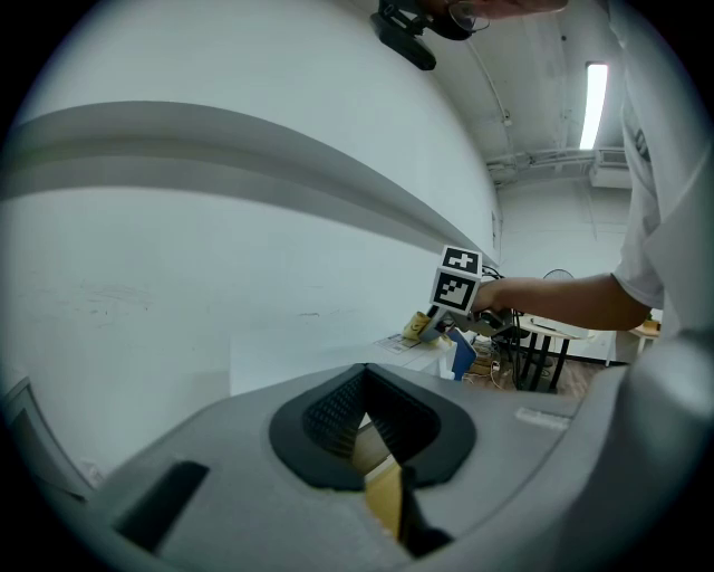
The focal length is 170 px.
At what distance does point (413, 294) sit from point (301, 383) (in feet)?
3.132

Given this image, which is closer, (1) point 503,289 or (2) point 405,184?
(1) point 503,289

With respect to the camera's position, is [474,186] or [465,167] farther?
[474,186]

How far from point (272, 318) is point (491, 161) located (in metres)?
3.756

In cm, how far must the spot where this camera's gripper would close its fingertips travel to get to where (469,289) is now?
18.7

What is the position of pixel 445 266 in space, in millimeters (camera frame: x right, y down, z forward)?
(125, -27, 224)

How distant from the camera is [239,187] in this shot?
15.33 inches

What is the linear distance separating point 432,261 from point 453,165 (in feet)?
2.422

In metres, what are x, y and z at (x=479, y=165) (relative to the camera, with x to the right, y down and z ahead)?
(1.539, -1.519, 1.606)

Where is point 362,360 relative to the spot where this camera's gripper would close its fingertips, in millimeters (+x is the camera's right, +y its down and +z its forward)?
(-1, 80, 173)

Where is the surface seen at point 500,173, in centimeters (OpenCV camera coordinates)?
(268.8, -211.0, 227.3)

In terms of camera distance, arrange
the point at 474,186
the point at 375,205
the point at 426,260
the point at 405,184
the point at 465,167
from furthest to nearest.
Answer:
the point at 474,186 → the point at 465,167 → the point at 426,260 → the point at 375,205 → the point at 405,184

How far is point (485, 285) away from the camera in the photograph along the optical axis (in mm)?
243

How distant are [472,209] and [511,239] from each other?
97.91 inches

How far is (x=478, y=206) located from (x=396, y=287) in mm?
1415

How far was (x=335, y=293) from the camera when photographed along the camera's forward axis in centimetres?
63.4

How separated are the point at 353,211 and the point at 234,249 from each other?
448mm

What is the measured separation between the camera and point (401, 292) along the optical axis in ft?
2.910

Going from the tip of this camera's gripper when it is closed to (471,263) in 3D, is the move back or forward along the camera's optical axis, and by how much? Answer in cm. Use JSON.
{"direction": "forward", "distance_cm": 11.1}

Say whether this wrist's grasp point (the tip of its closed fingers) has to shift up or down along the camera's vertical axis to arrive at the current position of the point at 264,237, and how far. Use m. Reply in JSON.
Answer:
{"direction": "up", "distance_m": 0.197}

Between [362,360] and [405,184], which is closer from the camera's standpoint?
[362,360]

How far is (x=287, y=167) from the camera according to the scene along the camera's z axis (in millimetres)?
461

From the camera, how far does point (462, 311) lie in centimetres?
23.1

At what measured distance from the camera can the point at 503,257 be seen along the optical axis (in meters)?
2.697

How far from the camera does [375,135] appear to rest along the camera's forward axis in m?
0.488

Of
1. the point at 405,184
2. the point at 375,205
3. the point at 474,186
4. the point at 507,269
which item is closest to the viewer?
the point at 405,184

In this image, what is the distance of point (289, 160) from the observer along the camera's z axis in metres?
0.446
